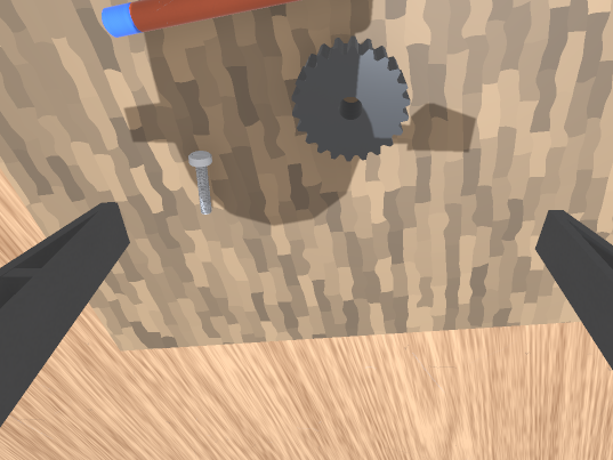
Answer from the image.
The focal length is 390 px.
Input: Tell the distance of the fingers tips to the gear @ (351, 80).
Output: 8.8 cm
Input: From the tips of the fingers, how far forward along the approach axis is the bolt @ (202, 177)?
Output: 10.5 cm
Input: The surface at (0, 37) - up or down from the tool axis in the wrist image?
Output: up
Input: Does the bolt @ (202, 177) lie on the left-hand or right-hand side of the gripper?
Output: left
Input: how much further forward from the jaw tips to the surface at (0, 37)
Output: 11.5 cm
